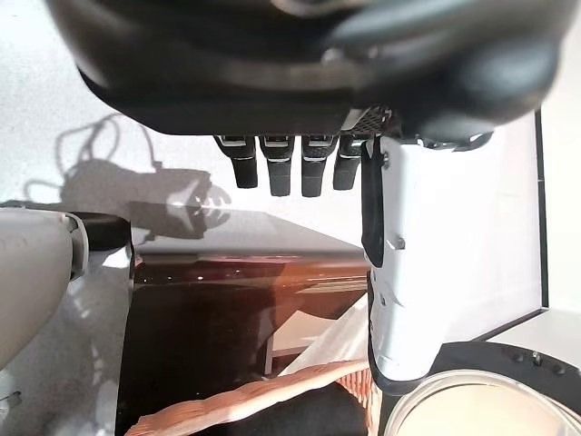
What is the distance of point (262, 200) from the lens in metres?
0.549

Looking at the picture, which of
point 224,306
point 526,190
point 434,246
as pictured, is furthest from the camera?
point 526,190

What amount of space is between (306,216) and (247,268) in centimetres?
34.8

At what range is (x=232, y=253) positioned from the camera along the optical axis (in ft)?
0.825

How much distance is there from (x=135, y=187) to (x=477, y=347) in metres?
0.552

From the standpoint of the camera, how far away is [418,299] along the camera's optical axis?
7.4cm

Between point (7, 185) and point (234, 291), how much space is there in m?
0.372

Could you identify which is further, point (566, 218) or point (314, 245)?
point (566, 218)

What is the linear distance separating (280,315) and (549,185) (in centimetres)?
126.2

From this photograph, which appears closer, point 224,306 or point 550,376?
point 224,306

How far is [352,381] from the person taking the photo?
0.243 metres

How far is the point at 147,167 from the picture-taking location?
464mm

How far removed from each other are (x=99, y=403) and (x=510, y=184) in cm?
117.2

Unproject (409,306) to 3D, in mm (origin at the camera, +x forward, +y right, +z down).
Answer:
(76, 29, 24)

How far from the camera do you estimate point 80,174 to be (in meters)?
0.425

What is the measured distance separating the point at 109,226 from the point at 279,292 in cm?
30.2

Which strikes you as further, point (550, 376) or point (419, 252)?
point (550, 376)

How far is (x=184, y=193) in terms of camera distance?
49.2cm

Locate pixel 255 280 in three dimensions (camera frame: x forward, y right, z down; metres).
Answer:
(0.250, -0.037, 0.057)

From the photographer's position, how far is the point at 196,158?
49.6 cm

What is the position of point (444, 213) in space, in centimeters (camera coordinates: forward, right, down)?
(6.5, 3.2, 0.0)

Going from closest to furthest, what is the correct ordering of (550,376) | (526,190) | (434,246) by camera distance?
(434,246) < (550,376) < (526,190)

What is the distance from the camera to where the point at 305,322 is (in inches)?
10.86
